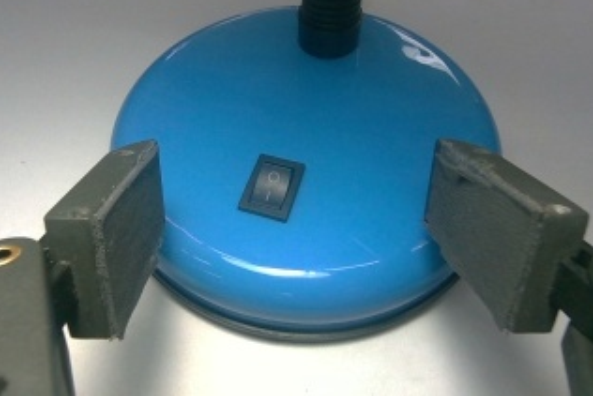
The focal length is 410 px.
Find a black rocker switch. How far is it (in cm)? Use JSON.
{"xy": [273, 184], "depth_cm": 12.4}
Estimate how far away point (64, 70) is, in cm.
20.0
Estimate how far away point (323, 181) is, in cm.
12.6
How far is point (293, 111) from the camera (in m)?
0.14
